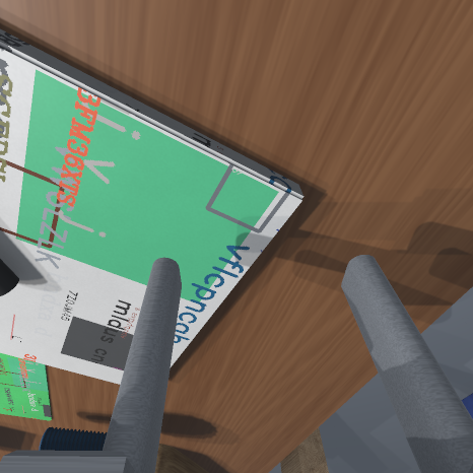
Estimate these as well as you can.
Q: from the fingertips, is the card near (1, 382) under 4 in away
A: no
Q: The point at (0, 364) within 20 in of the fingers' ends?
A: yes
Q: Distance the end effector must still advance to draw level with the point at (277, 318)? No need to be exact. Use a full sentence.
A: Looking down the gripper's axis, the fingertips are behind the point at (277, 318) by 1 in.
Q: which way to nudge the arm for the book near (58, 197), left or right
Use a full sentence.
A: Aligning the TCP with the book near (58, 197) requires a shift to the left.
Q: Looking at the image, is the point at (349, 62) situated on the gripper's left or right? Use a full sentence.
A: The lateral correction needed for the point at (349, 62) is to the right.
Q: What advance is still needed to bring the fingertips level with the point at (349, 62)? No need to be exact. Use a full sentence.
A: The remaining forward travel before the fingers are even with the point at (349, 62) is 1 in.
